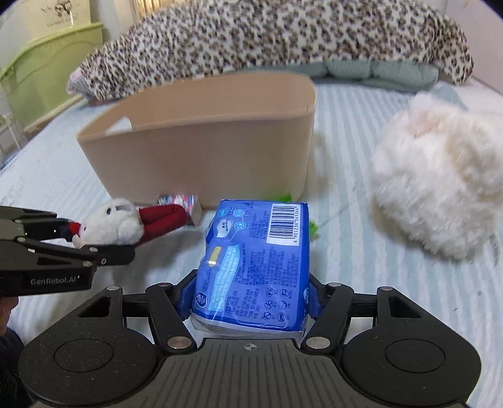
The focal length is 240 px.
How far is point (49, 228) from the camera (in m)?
0.161
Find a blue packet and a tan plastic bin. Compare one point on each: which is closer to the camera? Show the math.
Blue packet: pixel (252, 281), depth ≈ 11.2 cm
Tan plastic bin: pixel (231, 135), depth ≈ 18.7 cm
Compare the depths: 11.2 < 18.7
Answer: blue packet
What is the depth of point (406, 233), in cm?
19.2
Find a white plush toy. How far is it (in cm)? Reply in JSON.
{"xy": [437, 160], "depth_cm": 15.6}
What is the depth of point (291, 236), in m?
0.126
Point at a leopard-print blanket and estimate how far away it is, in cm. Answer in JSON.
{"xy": [192, 39], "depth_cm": 52.7}
